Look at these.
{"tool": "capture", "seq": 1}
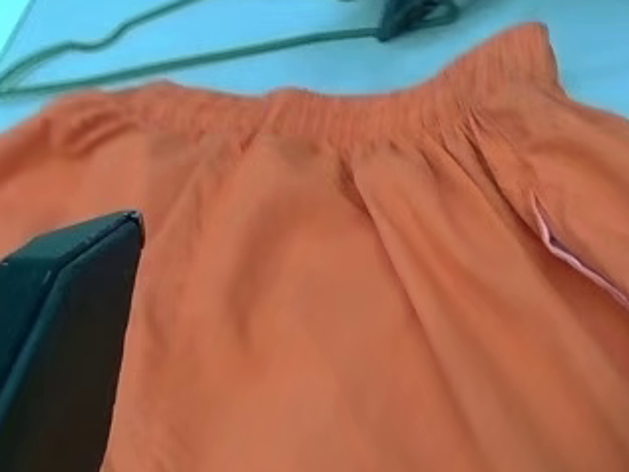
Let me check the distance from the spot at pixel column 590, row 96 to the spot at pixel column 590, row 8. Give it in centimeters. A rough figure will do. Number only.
7
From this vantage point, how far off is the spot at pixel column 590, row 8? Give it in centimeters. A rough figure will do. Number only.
38
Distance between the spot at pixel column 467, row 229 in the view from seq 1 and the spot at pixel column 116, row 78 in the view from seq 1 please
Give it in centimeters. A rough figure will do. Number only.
26
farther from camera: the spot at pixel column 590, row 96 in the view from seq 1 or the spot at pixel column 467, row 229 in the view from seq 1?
spot at pixel column 590, row 96 in the view from seq 1
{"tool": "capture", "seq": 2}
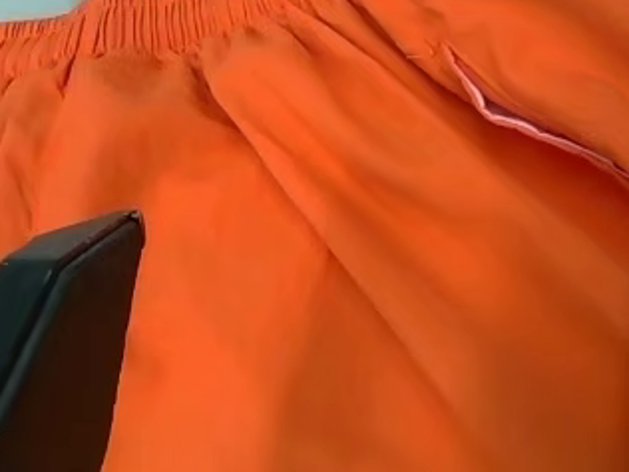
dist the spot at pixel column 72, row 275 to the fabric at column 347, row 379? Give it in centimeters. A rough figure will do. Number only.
11
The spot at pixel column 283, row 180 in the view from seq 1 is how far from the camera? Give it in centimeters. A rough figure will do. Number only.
32
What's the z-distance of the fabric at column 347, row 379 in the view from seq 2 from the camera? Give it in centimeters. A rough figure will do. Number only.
18
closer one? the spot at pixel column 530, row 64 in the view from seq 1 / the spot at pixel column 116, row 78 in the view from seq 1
spot at pixel column 530, row 64 in the view from seq 1
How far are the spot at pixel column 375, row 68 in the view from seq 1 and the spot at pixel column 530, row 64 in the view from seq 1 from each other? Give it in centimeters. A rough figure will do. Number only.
11
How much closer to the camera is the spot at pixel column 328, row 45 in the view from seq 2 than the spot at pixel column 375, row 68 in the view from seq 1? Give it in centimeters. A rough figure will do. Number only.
17
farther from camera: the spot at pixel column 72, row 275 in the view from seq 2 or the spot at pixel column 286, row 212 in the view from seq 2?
spot at pixel column 286, row 212 in the view from seq 2
